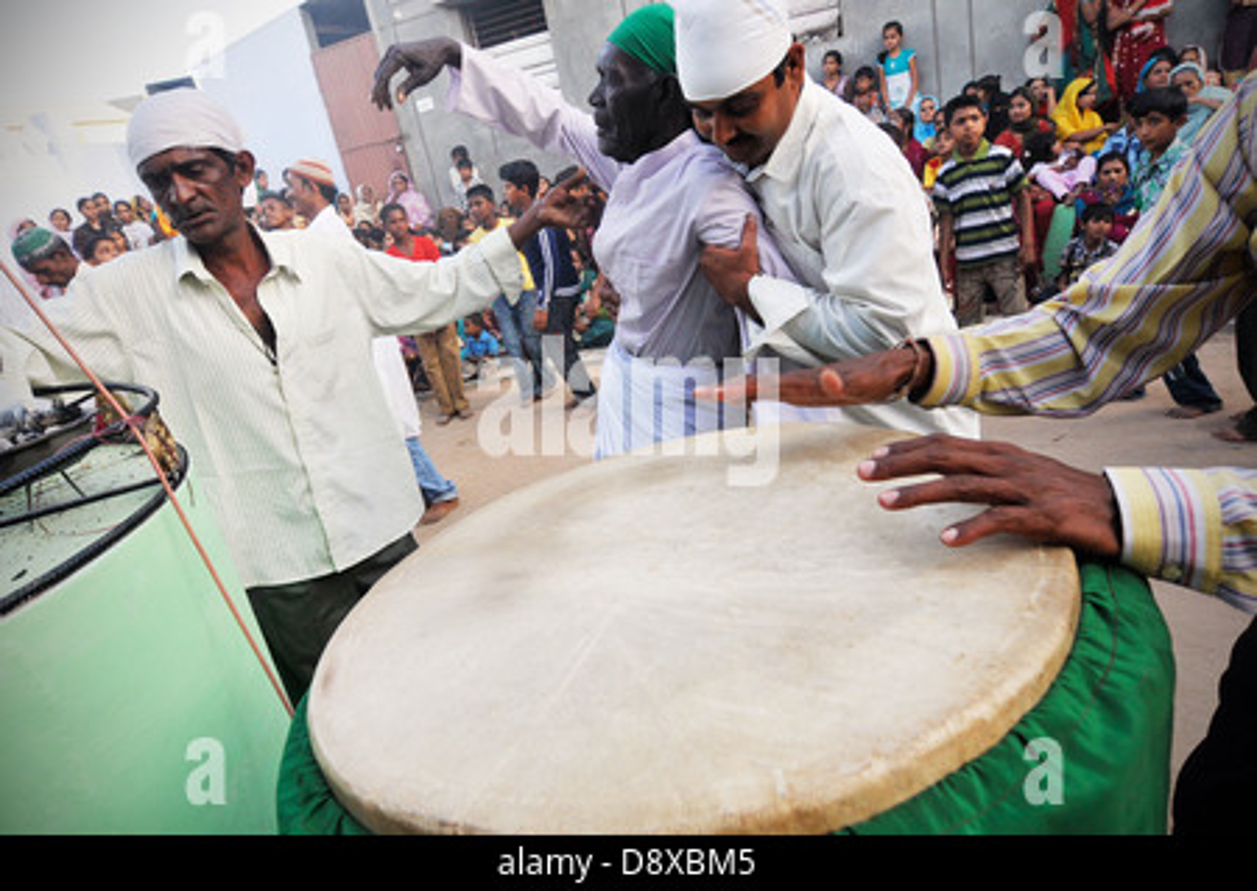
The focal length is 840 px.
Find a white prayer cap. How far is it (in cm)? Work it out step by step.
Position in the image: (180, 124)
Opposite edges: (127, 129), (238, 124)
Size in pixels = √((238 - 127)² + (129 - 124)²) = 111 px
Physical size ≈ 19.0 cm
Depth = focal length × physical size / size in pixels = 840 × 19.0 / 111 = 143.8 cm
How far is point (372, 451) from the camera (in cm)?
165.0
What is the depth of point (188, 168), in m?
1.446
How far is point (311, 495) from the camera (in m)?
1.561
